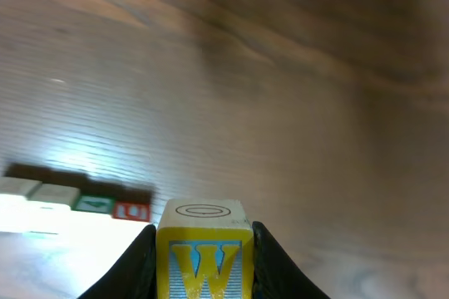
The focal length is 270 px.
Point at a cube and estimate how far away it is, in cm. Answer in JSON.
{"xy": [204, 236], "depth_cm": 8.0}
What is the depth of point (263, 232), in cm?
8.5
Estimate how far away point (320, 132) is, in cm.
24.3
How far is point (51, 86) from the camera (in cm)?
20.0
